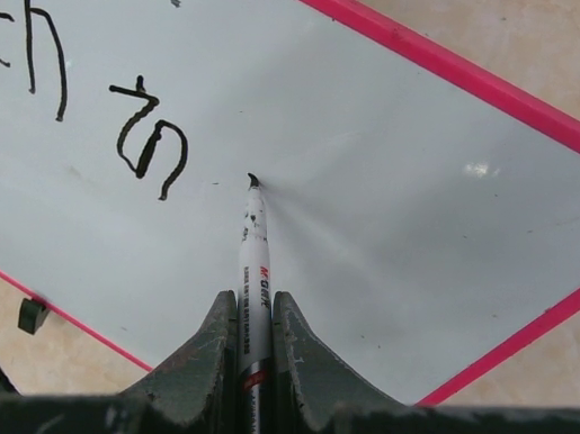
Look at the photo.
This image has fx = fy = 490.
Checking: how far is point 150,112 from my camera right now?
about 7.3 inches
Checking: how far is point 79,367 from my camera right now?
about 14.3 inches
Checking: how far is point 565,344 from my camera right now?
about 13.5 inches
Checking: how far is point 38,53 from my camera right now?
about 7.5 inches
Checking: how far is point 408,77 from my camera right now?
about 5.4 inches
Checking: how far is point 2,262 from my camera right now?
about 12.7 inches
